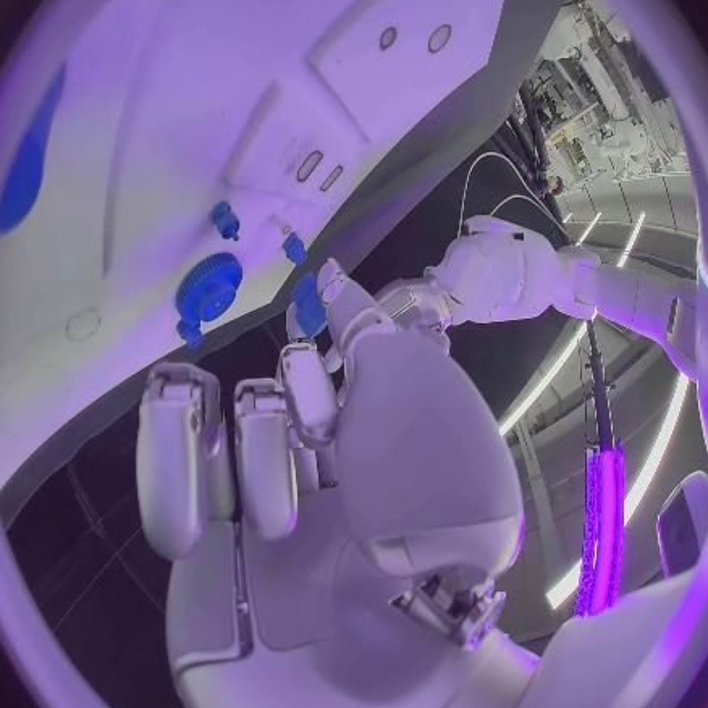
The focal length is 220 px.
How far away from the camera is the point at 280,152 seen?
10.5 centimetres

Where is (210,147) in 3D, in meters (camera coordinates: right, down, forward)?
(-0.070, -0.081, 0.074)

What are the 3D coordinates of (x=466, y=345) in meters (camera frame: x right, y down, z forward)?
(0.561, -0.036, 1.002)

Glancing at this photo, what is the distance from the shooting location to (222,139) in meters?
0.076

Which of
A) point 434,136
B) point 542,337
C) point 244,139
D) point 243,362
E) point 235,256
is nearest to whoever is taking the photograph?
point 244,139

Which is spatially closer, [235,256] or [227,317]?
[235,256]

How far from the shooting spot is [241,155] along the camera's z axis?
8.9 centimetres

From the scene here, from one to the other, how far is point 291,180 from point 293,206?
4.4 cm

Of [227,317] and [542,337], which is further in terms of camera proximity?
[542,337]

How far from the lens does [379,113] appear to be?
12.9 cm

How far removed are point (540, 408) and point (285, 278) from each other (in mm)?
3770

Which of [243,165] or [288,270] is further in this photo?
[288,270]

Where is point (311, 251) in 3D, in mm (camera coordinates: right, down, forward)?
(-63, -122, 305)

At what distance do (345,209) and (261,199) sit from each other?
0.512 ft

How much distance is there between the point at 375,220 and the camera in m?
0.420

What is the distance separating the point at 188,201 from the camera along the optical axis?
8.7 cm

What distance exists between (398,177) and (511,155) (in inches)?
20.10

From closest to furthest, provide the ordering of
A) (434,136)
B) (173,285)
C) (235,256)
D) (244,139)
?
(244,139) → (173,285) → (235,256) → (434,136)

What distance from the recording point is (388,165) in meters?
0.239

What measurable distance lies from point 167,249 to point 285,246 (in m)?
0.134

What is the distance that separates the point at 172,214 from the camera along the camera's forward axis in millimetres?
84

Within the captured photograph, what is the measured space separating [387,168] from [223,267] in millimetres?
221

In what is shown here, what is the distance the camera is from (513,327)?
3.283 feet
